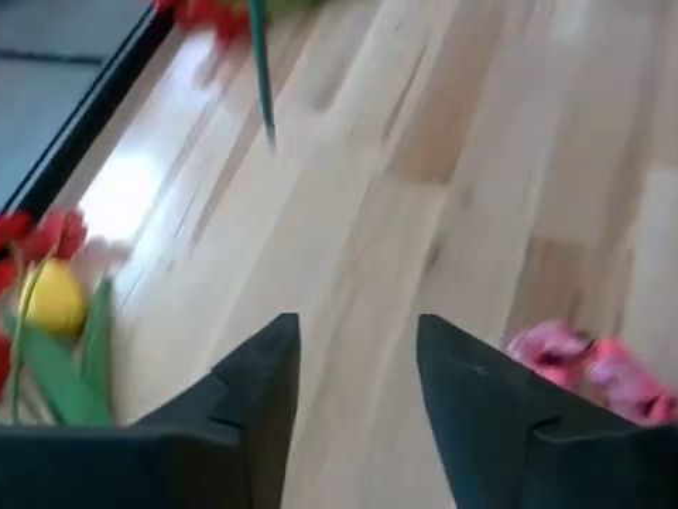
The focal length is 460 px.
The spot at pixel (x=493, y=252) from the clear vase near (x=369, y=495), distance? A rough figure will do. There isn't a clear vase in this view.
